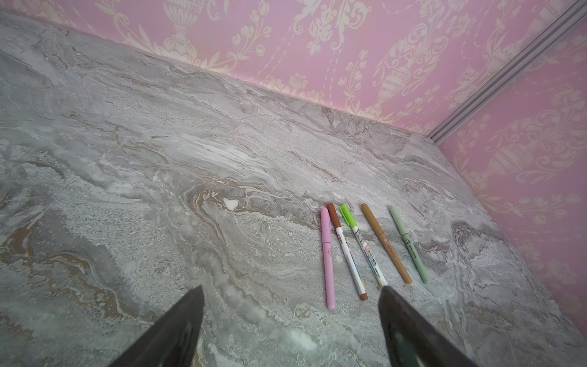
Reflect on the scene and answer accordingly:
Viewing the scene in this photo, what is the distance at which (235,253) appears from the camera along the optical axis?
25.6cm

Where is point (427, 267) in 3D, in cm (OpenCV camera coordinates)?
(24.7, 14.7, 37.3)

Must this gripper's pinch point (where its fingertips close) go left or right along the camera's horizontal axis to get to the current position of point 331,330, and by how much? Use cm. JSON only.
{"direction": "right", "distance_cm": 4.9}

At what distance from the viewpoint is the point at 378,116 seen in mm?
684

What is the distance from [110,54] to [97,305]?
0.396m

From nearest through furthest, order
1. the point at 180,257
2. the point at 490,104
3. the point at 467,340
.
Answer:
the point at 180,257
the point at 467,340
the point at 490,104

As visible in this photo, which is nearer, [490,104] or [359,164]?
[359,164]

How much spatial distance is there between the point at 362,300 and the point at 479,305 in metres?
0.262

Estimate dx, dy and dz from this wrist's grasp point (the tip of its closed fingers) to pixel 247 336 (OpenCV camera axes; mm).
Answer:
(-45, 101, 118)

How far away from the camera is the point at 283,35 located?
461 millimetres

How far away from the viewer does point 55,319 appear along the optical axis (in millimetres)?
169

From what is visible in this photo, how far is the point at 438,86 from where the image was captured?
0.636 meters

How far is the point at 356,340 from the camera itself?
0.830 feet

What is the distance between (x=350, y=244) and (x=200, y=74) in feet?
1.426

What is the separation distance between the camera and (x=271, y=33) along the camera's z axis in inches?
17.88

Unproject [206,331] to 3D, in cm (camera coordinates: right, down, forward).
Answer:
(-8.3, 13.9, 20.2)

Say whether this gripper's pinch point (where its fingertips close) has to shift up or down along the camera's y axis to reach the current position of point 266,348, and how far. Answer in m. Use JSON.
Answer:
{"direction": "down", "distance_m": 0.112}

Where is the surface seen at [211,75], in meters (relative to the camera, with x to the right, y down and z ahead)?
(-0.176, -0.216, 0.452)

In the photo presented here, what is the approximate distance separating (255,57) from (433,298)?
0.573 metres

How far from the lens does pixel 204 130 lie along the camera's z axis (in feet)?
1.155

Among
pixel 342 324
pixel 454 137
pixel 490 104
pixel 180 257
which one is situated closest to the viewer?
pixel 180 257

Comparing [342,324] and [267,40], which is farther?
[267,40]

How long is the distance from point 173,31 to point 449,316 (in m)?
0.702

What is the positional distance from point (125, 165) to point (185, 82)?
0.703 ft

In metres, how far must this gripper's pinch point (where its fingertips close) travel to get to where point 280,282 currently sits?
0.176

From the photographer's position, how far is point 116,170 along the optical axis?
25.8 centimetres

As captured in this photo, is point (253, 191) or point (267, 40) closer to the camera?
point (253, 191)
